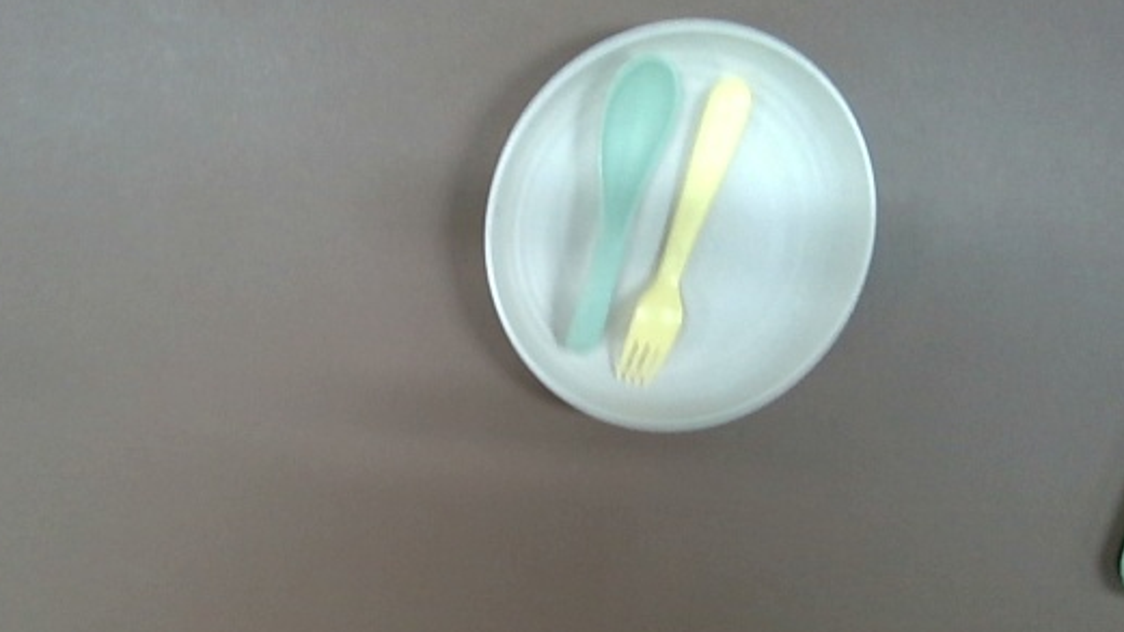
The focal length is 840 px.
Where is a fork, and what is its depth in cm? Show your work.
Position in the image: (654, 324)
Edges: (636, 382), (737, 79)
Size in pixels = sqrt((737 - 636)^2 + (382 - 79)^2) = 319 px
True size: about 16.1 cm
Depth = focal length * true size / size in pixels = 840 * 16.1 / 319 = 42.4 cm
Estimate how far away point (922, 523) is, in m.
0.510
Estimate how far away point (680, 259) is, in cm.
43.9
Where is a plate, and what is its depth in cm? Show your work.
Position in the image: (784, 249)
Edges: (680, 20), (680, 430)
Size in pixels = 430 - 20 = 410 px
True size: about 20.4 cm
Depth = focal length * true size / size in pixels = 840 * 20.4 / 410 = 41.8 cm
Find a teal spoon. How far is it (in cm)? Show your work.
Position in the image: (641, 108)
Edges: (581, 349), (653, 58)
Size in pixels = sqrt((653 - 581)^2 + (349 - 58)^2) = 300 px
True size: about 14.6 cm
Depth = focal length * true size / size in pixels = 840 * 14.6 / 300 = 40.9 cm
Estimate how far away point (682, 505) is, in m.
0.491
